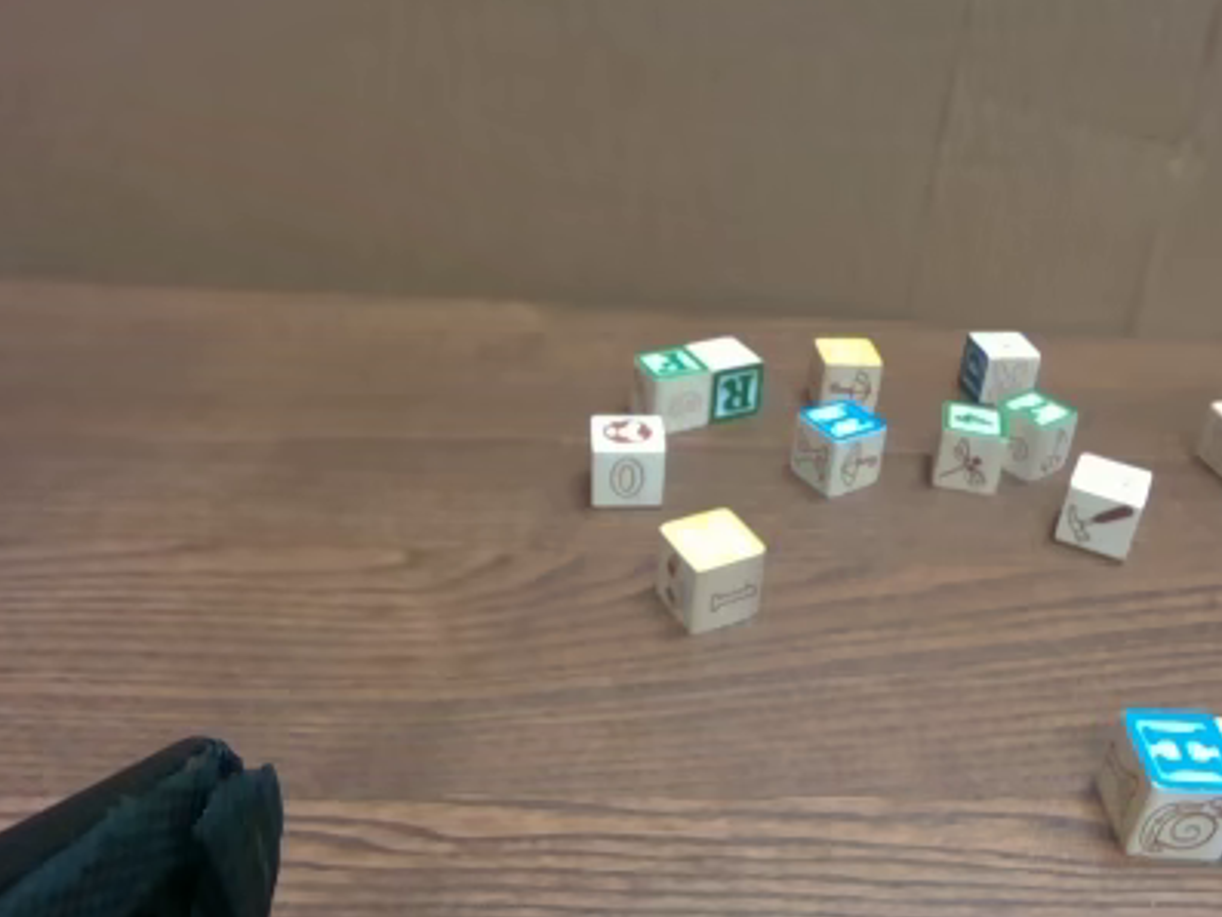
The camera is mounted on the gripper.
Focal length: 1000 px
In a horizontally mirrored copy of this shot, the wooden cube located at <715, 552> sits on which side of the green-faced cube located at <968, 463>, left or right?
right
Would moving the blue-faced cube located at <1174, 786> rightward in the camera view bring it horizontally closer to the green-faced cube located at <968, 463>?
no
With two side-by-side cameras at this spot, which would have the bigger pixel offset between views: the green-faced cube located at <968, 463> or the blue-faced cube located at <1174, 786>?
the blue-faced cube
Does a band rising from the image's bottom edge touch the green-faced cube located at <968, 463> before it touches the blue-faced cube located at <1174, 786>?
no
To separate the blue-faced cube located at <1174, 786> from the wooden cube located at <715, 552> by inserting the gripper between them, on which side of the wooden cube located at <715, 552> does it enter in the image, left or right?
right
